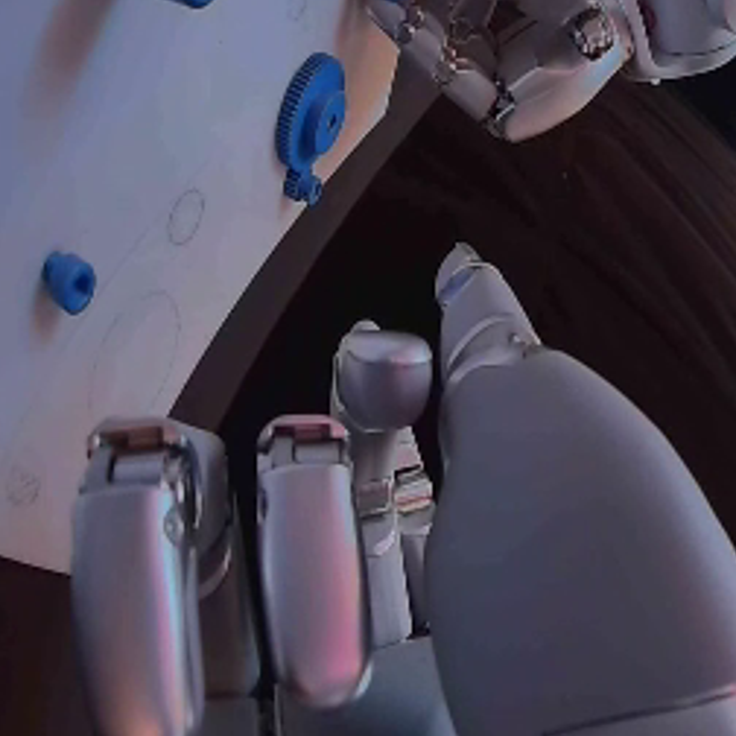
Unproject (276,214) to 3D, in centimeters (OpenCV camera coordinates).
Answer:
(-6.6, -8.4, 26.7)

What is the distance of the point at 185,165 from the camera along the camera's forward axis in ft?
0.535

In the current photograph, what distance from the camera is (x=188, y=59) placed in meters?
0.134

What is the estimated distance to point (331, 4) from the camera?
19.7 centimetres

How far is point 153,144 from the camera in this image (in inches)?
5.49

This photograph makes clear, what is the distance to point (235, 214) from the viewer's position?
221mm

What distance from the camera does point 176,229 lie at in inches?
7.00

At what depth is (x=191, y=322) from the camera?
0.224 meters

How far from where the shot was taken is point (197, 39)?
5.18 inches

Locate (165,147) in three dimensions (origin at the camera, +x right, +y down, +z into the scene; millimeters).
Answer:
(-86, -71, 147)

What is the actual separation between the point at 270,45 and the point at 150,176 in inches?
3.08

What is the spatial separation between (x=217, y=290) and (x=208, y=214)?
0.160 ft

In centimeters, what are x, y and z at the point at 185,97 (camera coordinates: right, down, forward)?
(-7.8, -8.6, 14.3)

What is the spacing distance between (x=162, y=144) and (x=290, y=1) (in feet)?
0.277

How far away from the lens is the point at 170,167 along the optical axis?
15.5cm
